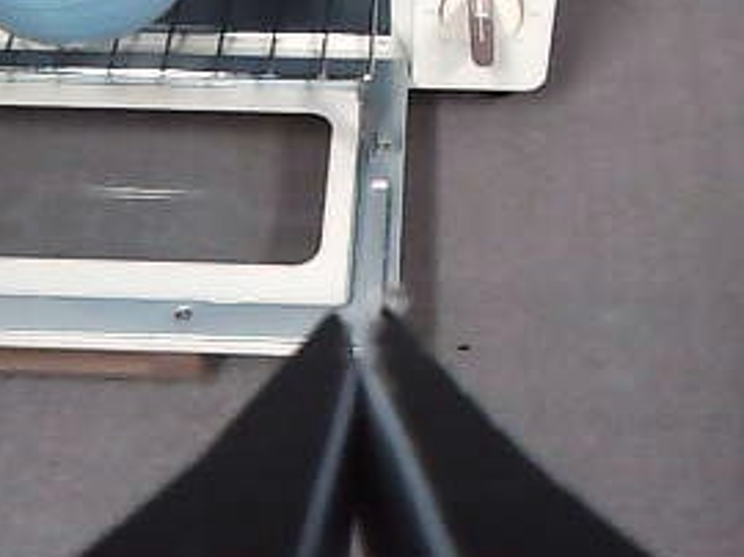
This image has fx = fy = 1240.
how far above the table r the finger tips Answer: 0.347 meters
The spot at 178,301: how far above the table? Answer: 0.025 meters
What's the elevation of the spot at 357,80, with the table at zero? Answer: 0.032 meters
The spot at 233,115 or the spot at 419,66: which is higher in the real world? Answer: the spot at 419,66
